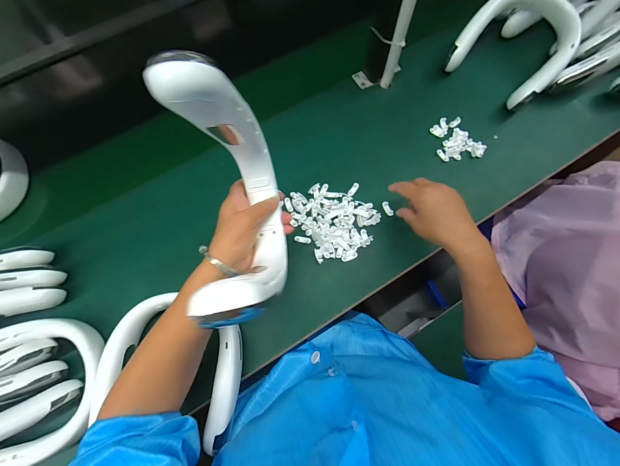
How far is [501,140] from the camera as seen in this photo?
53.5 centimetres

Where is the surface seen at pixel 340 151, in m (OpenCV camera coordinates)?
(0.064, -0.172, 0.581)

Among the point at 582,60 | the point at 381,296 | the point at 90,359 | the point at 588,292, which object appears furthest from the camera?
the point at 381,296

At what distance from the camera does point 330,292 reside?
1.475 ft

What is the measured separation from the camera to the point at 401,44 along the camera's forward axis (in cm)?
48.9

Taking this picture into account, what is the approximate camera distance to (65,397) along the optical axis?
0.381m

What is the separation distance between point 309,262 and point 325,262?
0.027m

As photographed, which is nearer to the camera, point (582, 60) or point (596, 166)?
point (582, 60)

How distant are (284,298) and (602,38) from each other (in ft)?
2.571

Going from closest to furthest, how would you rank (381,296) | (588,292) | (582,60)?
(582,60)
(588,292)
(381,296)

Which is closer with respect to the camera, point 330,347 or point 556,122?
point 330,347

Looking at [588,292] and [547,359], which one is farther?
[588,292]

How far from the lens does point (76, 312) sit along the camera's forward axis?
0.467 meters

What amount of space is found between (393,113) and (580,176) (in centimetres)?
53.9

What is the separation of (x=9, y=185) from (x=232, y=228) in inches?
19.56

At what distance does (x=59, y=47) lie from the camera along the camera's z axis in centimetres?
60.6

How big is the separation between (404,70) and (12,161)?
789 millimetres

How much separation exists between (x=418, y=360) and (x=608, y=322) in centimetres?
44.1

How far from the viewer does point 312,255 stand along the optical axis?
0.467 m

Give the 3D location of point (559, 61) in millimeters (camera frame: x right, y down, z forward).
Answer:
(459, -315, 507)

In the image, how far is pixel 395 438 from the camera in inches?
9.17

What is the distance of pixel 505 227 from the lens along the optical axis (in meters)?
0.696

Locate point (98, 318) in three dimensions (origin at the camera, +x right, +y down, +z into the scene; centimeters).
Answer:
(-36.6, 14.8, 47.6)
